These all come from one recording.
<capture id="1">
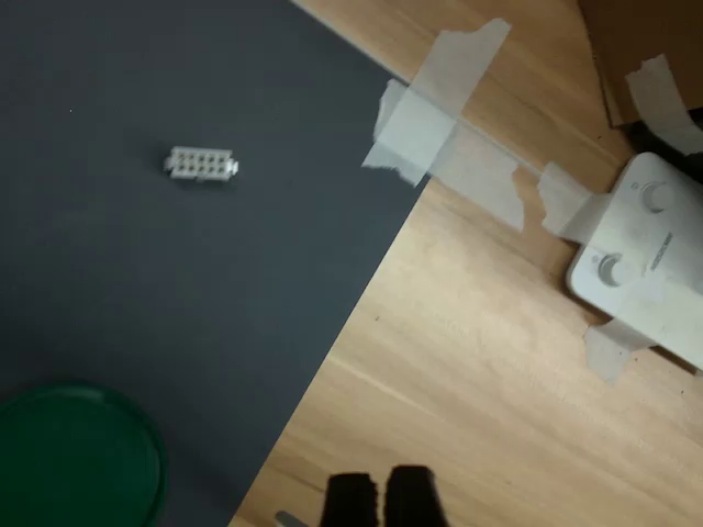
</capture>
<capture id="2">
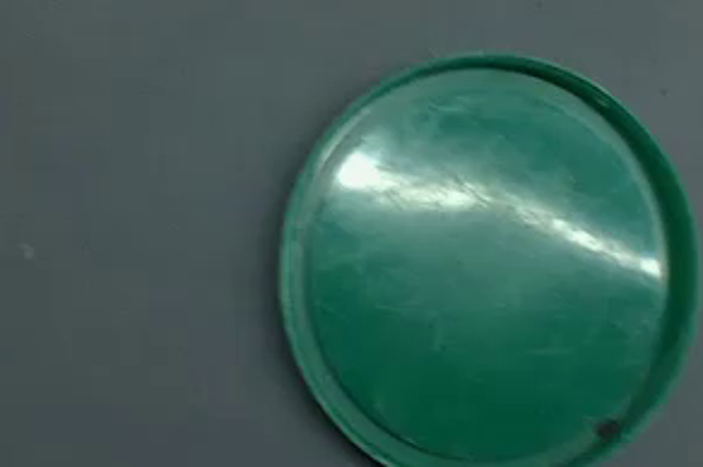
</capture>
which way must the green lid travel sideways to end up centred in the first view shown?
right
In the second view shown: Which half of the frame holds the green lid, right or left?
right
